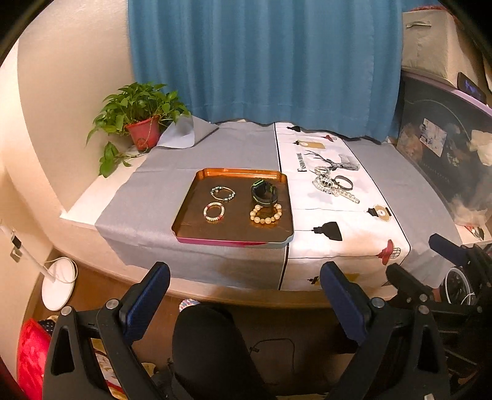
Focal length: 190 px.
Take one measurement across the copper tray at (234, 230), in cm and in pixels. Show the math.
True size ≈ 26.0 cm
Opposite edges: (181, 205), (291, 209)
Size in pixels = √((291 − 181)² + (209 − 205)²) = 110 px
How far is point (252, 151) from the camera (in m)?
0.65
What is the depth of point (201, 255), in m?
0.39
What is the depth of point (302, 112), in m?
0.74
